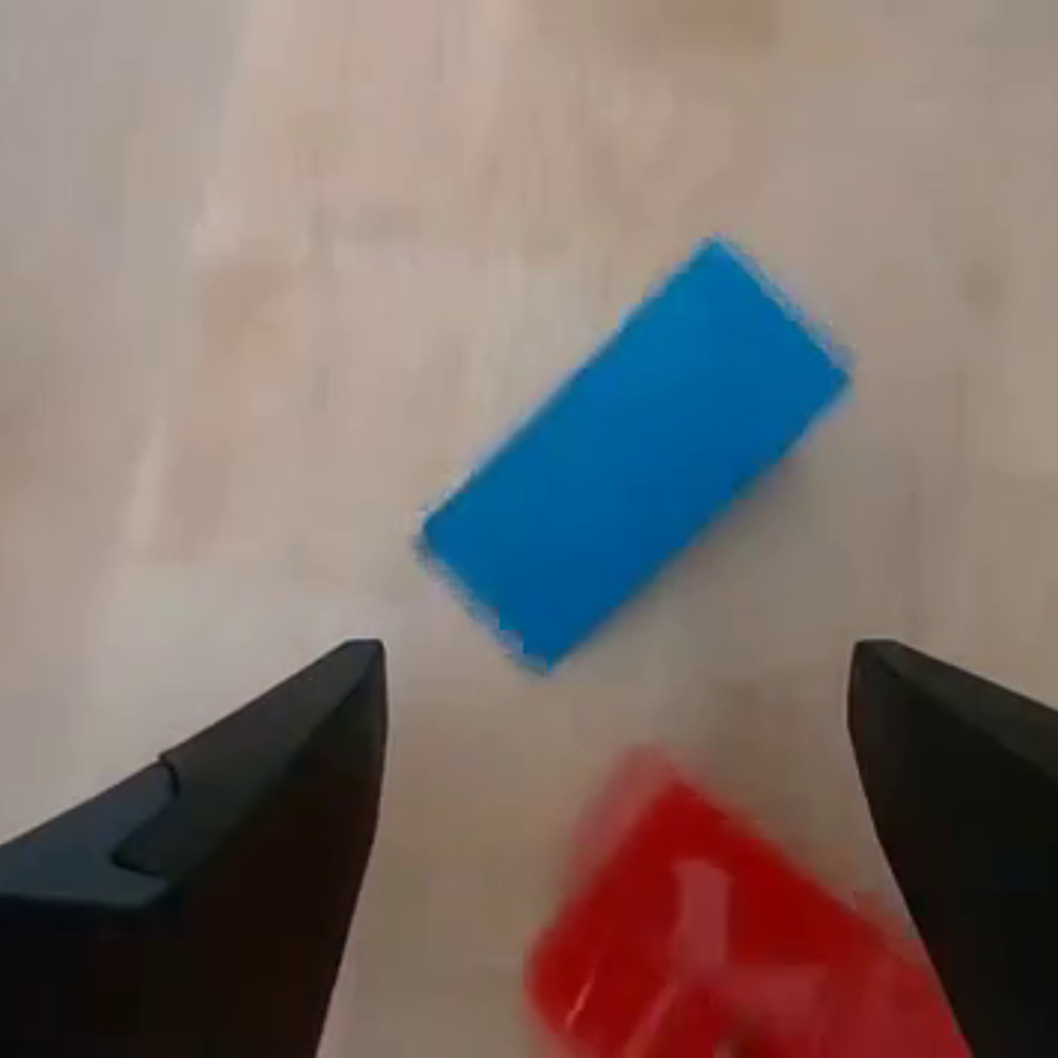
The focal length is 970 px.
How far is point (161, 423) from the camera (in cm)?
15.0
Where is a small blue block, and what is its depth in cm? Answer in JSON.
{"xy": [696, 393], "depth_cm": 13.8}
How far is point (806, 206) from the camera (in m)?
0.172
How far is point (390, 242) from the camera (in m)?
0.161
